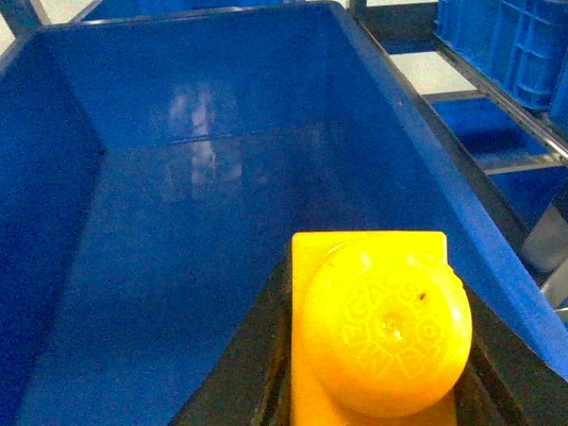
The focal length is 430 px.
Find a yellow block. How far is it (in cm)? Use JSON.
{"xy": [380, 331], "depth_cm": 6.4}
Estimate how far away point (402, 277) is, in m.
0.067
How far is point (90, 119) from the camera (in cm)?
54.7
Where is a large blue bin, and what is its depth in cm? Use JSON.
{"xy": [129, 236], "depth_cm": 46.5}
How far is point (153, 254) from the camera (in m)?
0.446
